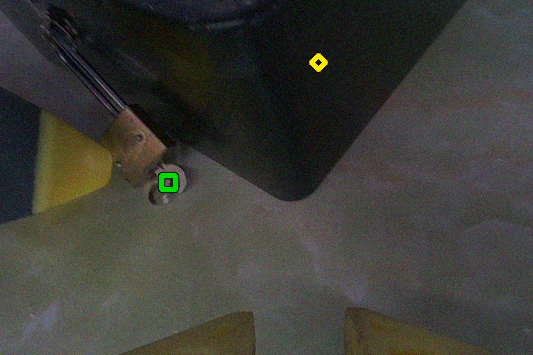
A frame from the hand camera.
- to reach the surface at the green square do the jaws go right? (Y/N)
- N
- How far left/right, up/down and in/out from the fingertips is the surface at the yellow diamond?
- right 0.006 m, up 0.062 m and forward 0.046 m
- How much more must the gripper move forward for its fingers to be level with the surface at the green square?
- approx. 0.077 m
